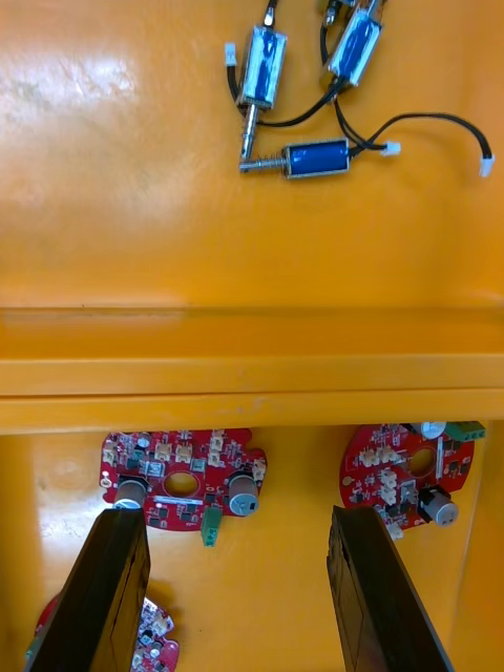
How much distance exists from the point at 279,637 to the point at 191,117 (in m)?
0.329

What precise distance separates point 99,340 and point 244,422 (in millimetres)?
69

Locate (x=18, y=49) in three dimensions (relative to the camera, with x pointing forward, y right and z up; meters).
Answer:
(0.181, -0.099, 0.122)

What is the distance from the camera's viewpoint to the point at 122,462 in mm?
226

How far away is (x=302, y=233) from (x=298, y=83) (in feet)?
0.230

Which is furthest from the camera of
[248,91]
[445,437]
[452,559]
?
[452,559]

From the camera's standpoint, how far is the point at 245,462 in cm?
23.0

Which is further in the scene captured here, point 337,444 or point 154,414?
point 337,444

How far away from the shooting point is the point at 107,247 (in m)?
0.206

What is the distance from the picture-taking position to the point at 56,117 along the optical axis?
18.9cm

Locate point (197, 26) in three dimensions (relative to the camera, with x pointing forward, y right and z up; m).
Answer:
(0.184, -0.020, 0.135)

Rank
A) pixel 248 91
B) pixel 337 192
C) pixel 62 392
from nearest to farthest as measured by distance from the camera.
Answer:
1. pixel 62 392
2. pixel 248 91
3. pixel 337 192

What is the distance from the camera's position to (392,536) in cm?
24.6

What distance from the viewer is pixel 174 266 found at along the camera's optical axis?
0.211 m

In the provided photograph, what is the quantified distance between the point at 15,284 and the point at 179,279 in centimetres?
8.2

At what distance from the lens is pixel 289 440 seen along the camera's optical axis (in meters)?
0.242

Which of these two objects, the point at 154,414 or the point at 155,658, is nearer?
the point at 154,414

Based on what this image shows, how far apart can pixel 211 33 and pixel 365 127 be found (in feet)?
0.276

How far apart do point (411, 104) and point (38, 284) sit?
0.675 feet

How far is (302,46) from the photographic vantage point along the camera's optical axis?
0.190m

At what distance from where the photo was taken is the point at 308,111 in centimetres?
18.8

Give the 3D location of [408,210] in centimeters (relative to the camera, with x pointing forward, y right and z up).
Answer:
(21.4, 8.7, 6.0)
